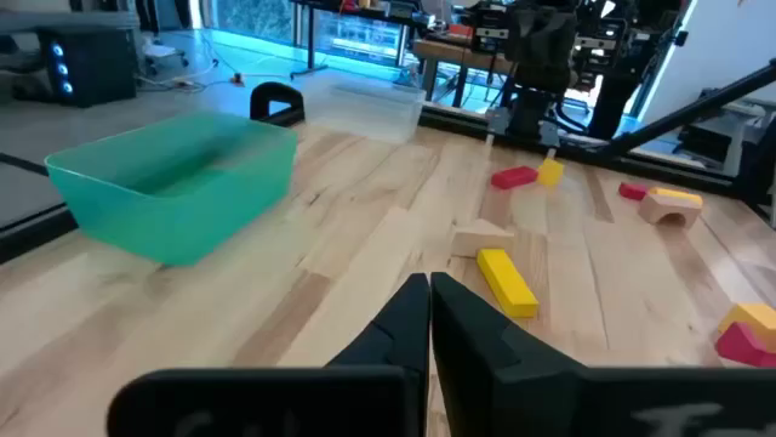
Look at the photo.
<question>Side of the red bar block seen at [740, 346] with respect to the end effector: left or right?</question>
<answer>The red bar block seen at [740, 346]? right.</answer>
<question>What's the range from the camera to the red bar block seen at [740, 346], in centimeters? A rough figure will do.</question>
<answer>The depth is 30 cm.</answer>
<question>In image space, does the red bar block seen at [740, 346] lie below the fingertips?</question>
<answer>Yes.</answer>
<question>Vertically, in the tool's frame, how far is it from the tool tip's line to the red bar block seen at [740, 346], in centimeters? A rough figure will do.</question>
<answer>The red bar block seen at [740, 346] is 13 cm down.</answer>
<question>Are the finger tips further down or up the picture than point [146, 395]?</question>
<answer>The finger tips are further up in the picture.</answer>
